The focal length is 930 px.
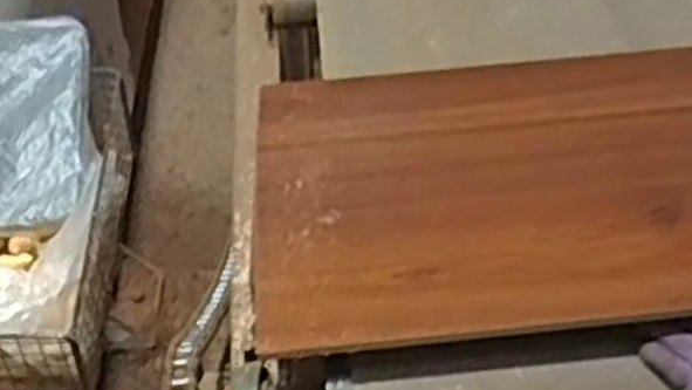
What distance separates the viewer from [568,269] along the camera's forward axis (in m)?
0.677

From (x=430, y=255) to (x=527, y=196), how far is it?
0.100 meters

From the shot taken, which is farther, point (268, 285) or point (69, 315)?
point (268, 285)

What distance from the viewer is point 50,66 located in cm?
70.5

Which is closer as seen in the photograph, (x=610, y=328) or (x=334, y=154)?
(x=610, y=328)

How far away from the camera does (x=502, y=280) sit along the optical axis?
2.196 ft

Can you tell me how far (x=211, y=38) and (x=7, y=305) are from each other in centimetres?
174.3

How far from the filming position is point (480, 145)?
778 millimetres

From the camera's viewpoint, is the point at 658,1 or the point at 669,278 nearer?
the point at 669,278

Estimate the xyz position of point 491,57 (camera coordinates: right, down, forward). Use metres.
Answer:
(0.148, -0.140, 0.965)

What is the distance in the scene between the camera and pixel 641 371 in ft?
2.226

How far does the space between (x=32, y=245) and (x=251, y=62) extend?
492mm

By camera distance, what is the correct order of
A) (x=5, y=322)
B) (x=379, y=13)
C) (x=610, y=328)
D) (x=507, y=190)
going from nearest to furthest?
(x=5, y=322) → (x=610, y=328) → (x=507, y=190) → (x=379, y=13)

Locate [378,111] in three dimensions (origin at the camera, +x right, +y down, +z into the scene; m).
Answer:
(0.029, -0.073, 0.829)

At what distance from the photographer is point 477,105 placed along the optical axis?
814 millimetres

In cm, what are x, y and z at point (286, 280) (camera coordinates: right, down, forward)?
(-4.4, 6.3, 68.8)

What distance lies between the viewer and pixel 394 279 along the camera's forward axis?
681mm

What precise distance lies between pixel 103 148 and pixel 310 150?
171 millimetres

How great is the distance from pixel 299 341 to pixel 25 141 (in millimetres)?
251

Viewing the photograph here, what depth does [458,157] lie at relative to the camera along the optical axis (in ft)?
2.521

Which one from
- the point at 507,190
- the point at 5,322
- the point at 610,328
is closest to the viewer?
the point at 5,322

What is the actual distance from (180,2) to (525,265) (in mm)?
1851

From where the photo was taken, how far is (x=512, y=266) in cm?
68.1
